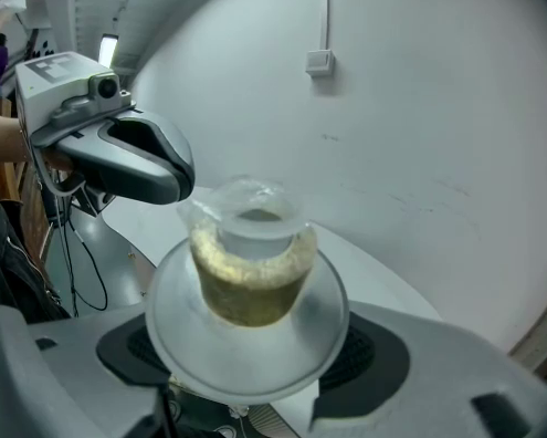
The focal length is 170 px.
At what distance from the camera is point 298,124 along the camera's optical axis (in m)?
0.610

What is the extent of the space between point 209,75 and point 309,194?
1.020 meters

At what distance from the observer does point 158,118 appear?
0.348ft

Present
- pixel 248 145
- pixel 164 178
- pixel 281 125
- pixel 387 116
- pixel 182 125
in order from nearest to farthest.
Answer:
pixel 164 178, pixel 387 116, pixel 281 125, pixel 248 145, pixel 182 125

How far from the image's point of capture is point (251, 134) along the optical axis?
2.465ft

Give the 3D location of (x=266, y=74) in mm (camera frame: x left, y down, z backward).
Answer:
(6, -664, -624)

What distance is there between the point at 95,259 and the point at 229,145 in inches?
65.00

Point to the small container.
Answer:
(253,258)

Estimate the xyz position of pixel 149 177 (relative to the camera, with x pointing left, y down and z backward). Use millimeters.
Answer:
(67, -23, -74)

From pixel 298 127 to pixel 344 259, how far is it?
0.505m

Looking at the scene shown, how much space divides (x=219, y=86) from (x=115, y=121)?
103.5 centimetres

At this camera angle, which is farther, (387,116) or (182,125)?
(182,125)

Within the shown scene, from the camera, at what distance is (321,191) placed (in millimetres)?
626

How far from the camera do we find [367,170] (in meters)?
0.517

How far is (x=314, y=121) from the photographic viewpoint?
573 mm

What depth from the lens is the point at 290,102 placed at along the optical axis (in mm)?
604

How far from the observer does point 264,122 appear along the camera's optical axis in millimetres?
693

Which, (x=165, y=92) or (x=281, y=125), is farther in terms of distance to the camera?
(x=165, y=92)
